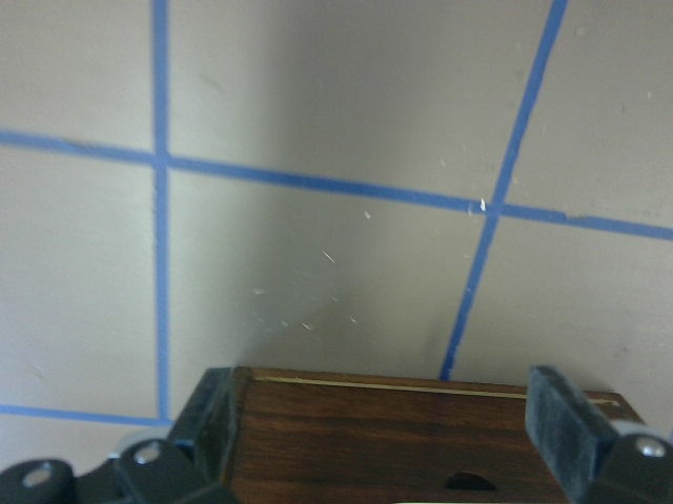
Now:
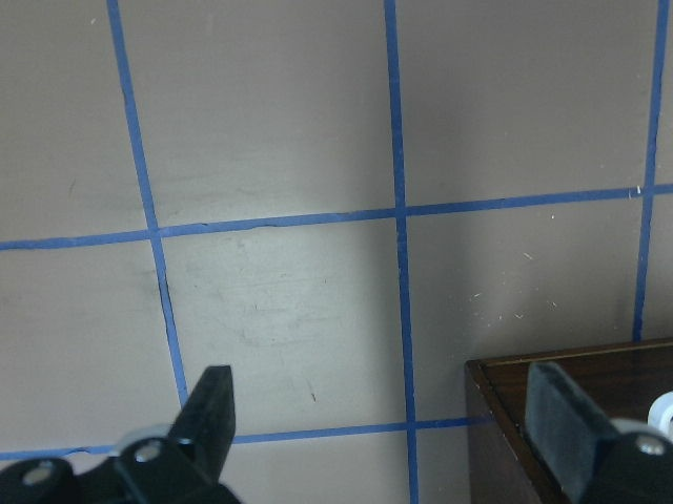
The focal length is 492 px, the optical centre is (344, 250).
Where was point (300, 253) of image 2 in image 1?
[15, 190]
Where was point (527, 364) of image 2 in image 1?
[301, 387]
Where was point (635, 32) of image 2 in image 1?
out of view
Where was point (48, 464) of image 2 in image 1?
on the gripper
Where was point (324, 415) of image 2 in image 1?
[49, 394]
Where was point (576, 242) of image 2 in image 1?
[393, 252]
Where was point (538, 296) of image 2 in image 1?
[335, 308]
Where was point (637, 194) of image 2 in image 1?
[480, 211]
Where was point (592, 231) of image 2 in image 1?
[415, 244]
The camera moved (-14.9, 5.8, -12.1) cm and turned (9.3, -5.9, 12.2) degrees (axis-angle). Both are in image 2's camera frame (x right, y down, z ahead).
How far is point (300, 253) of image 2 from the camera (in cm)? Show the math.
In image 1: (15, 190)
Lens distortion: small
With the camera's turn undone = (15, 190) rotated by (-9.3, 5.9, -12.2) degrees = (86, 333)
Disparity in x = 86 - 300 = -214 px
Pixels from centre = 86 - 344 = -258 px
Depth = (focal length * move right - pixels from centre * move ahead) / disparity = (492 * (-14.9) - (-258) * (-12.1)) / (-214) = (-7330.8 - 3121.8) / (-214) = -10452.6 / (-214) = 48.8 cm
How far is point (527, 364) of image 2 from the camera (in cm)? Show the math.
In image 1: (301, 387)
Lens distortion: small
With the camera's turn undone = (301, 387) rotated by (-9.3, 5.9, -12.2) degrees = (391, 478)
Disparity in x = 391 - 527 = -136 px
Pixels from centre = 391 - 344 = 47 px
Depth = (focal length * move right - pixels from centre * move ahead) / disparity = (492 * (-14.9) - 47 * (-12.1)) / (-136) = (-7330.8 - (-568.7)) / (-136) = -6762.1 / (-136) = 49.7 cm
